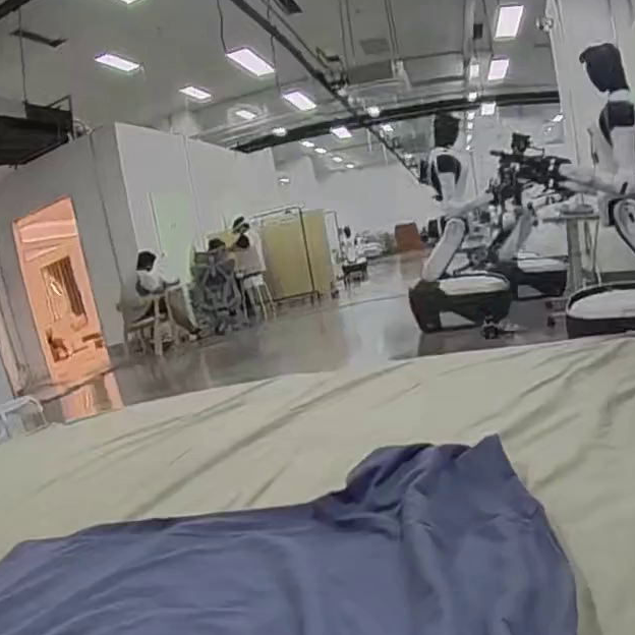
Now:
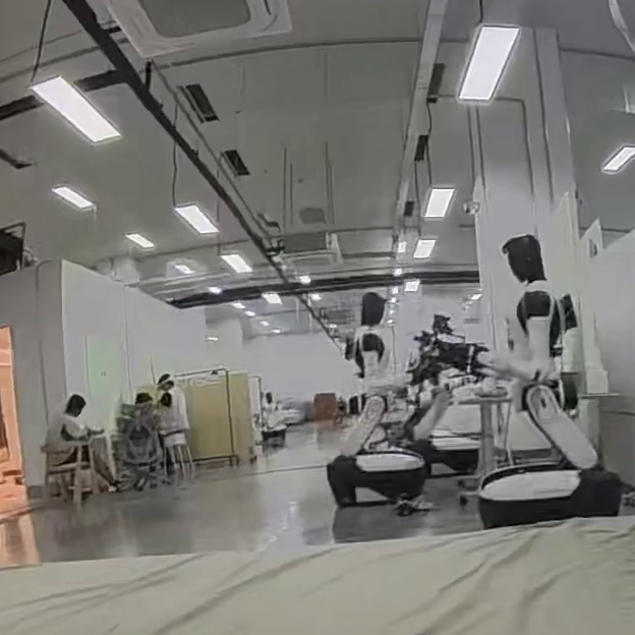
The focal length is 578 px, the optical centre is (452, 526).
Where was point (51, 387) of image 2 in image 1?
[120, 248]
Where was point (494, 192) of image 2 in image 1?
[568, 9]
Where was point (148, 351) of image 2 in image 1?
[217, 198]
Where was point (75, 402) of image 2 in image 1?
[146, 258]
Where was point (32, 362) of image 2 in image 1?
[98, 228]
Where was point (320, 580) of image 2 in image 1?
[393, 391]
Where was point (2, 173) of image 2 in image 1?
[37, 53]
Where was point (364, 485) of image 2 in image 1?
[449, 310]
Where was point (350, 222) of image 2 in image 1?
[416, 48]
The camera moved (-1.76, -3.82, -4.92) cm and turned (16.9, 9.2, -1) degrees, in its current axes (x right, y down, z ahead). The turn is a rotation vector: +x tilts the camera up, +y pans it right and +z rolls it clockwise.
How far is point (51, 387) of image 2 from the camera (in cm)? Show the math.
In image 1: (120, 248)
Lens distortion: too large to triangulate
Estimated depth ≈ 621.5 cm
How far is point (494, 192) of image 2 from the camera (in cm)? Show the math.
In image 1: (568, 9)
Lens distortion: too large to triangulate
Estimated depth ≈ 600.8 cm
